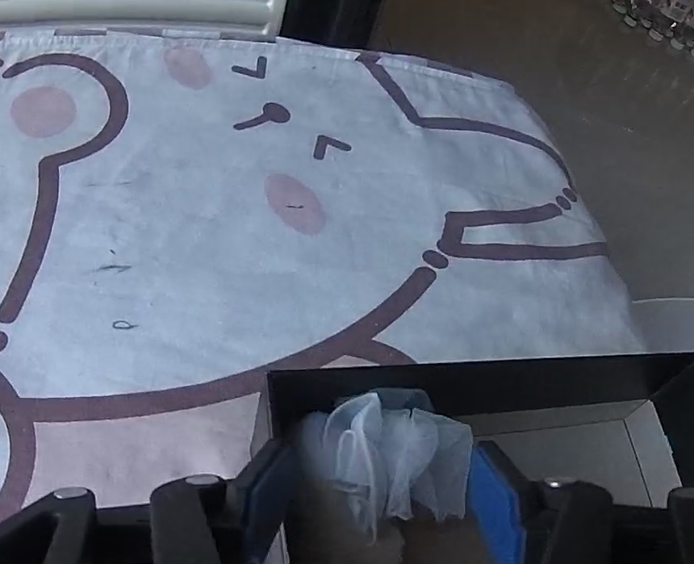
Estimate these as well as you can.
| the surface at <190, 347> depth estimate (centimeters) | 25.7 |
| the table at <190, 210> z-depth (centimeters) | 30.4 |
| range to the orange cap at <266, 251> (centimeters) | Not in the image. |
